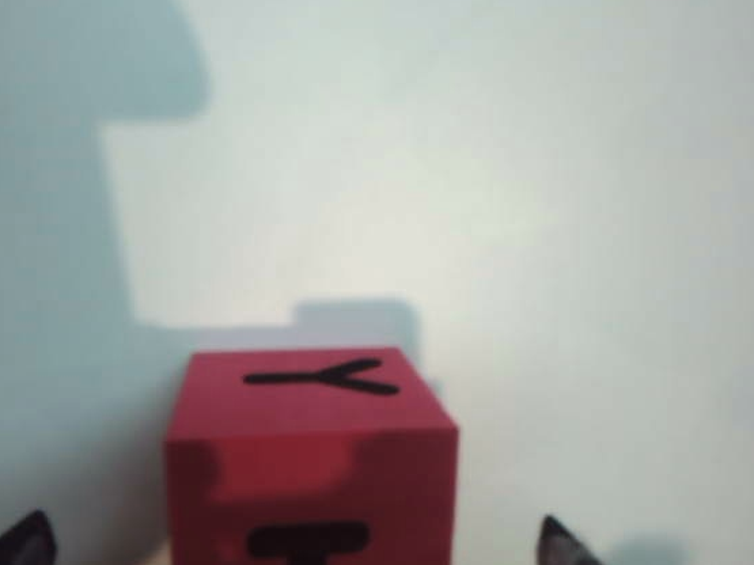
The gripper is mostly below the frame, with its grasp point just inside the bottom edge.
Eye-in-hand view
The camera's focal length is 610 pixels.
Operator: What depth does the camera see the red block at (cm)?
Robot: 10.4 cm
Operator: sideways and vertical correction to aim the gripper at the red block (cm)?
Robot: 0.2 cm to the right; 0.4 cm up
